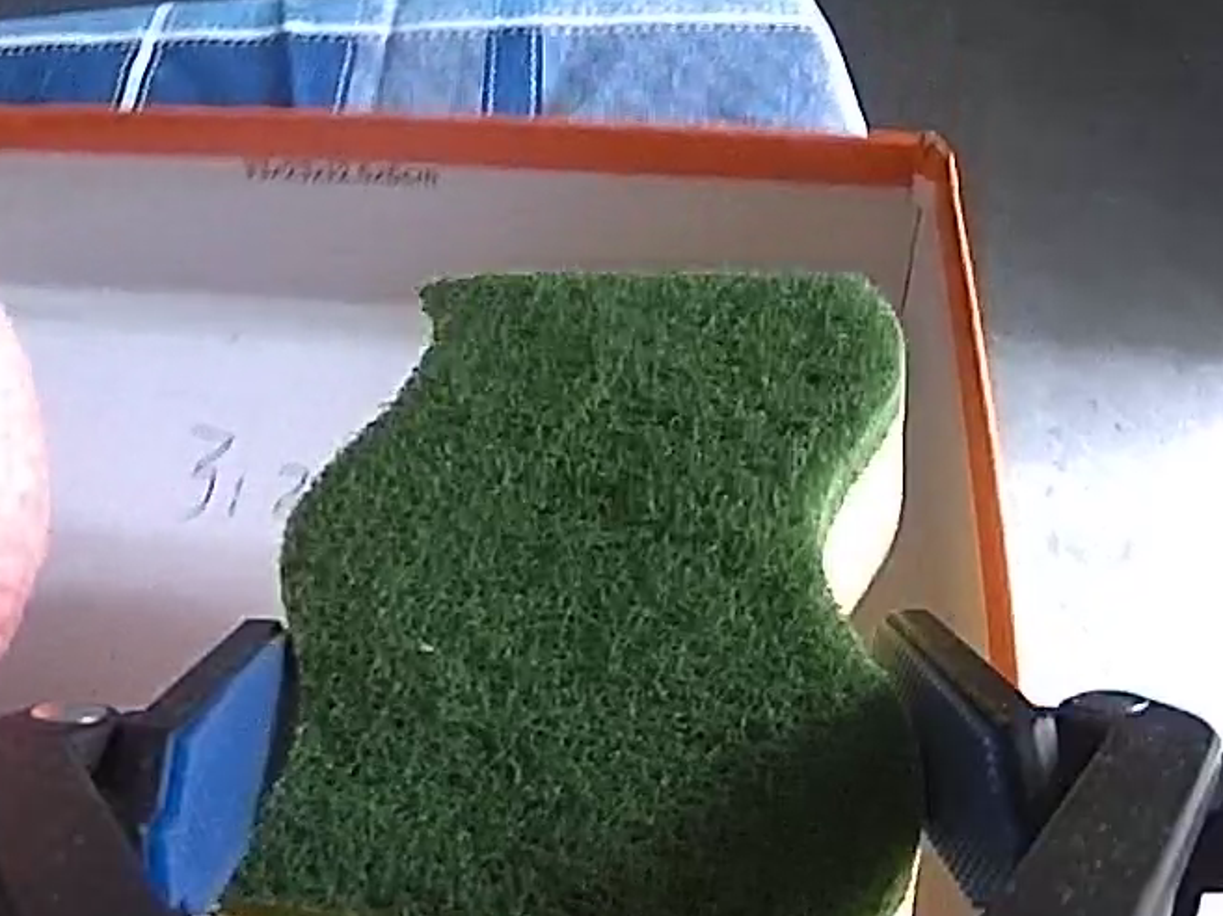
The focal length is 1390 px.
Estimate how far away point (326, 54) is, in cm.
36.6
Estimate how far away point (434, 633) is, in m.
0.124
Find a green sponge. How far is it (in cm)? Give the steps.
Position in the image: (592, 708)
Edges: (284, 591), (847, 626)
Span in the image = √((847 - 284)² + (626 - 591)²) = 564 px
Actual span ≈ 5.2 cm
Distance from the camera = focal length · actual span / span in the image = 1390 · 5.2 / 564 = 12.8 cm
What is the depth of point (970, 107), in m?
0.970
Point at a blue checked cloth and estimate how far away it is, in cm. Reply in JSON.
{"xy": [604, 51], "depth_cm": 36.3}
